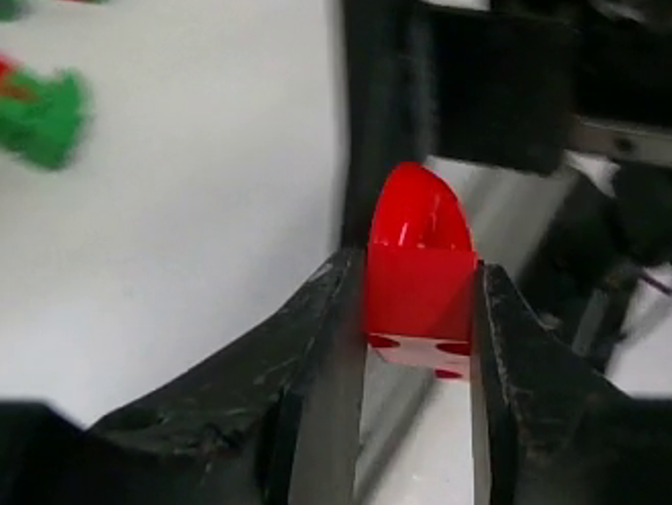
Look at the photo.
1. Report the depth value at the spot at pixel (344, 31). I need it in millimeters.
Roughly 189 mm.
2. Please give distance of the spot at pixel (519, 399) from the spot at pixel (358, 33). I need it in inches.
I'd say 5.0 in.
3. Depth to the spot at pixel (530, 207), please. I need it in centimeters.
That's 67.6 cm.
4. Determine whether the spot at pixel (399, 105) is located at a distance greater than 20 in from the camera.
No.
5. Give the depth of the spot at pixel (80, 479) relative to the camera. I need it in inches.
That's 1.8 in.
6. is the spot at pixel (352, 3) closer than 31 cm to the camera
Yes.
